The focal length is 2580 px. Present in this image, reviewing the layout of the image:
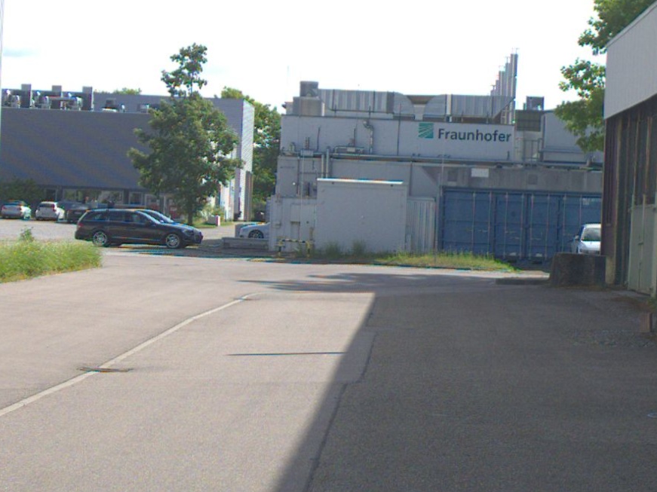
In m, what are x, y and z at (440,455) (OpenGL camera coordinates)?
(0.70, -1.32, -16.39)

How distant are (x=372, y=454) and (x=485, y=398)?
531cm

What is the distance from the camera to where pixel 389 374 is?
2508 centimetres

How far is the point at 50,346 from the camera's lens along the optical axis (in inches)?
1113

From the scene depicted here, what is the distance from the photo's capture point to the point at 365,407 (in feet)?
66.3

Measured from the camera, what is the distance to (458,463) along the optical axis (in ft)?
52.2

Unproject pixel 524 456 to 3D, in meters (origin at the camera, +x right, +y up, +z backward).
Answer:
(1.24, -1.33, -16.49)

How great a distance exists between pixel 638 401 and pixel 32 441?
6.39 meters

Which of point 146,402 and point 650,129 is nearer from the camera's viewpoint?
point 146,402

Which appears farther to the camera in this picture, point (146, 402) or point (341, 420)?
point (146, 402)

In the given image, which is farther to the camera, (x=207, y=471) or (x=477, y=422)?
(x=477, y=422)

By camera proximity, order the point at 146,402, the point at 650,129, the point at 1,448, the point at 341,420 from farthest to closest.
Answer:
the point at 650,129
the point at 146,402
the point at 341,420
the point at 1,448

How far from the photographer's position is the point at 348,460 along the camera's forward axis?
16.0m

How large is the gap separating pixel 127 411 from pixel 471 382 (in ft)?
15.0

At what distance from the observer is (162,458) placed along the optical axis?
52.5ft

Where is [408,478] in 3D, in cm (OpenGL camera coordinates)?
(46, -134, -1500)

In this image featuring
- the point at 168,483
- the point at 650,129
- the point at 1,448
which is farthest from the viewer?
the point at 650,129

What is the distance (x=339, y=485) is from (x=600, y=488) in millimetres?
1469

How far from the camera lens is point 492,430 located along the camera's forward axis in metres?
18.3

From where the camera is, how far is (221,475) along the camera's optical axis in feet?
49.2

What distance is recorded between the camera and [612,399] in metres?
21.6

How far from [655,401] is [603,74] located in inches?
1970

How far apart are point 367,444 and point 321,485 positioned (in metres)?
2.57
